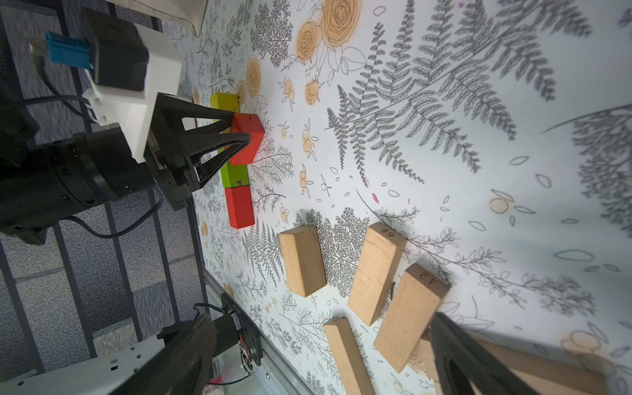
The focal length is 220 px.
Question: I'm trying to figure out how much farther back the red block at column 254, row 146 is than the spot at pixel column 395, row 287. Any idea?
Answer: 119 mm behind.

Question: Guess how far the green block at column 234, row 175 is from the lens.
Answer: 319 mm.

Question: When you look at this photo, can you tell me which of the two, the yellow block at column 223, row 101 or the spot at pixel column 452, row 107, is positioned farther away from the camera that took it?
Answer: The yellow block at column 223, row 101.

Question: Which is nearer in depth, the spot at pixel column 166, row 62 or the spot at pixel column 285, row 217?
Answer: Closer: the spot at pixel column 166, row 62

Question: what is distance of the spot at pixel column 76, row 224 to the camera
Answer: About 521 mm from the camera.

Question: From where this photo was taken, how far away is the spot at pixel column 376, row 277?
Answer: The spot at pixel column 376, row 277 sits about 161 mm away.

